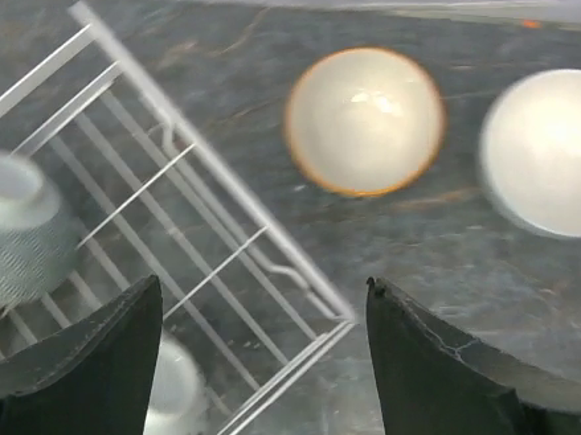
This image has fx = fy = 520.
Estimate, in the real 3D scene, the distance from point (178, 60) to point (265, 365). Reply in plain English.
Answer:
That's roughly 27.1 cm.
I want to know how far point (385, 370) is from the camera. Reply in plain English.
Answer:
About 12.7 cm from the camera.
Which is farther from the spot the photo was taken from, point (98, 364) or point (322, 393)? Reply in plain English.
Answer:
That would be point (322, 393).
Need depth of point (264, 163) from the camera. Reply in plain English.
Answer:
The camera is 43.1 cm from point (264, 163).
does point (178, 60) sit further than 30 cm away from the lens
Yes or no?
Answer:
Yes
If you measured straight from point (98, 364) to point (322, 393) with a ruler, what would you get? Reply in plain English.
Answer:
Close to 32.8 cm.
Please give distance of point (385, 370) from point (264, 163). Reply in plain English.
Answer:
Straight line: 31.9 cm.
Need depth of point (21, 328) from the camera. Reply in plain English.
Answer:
41.3 cm, roughly.
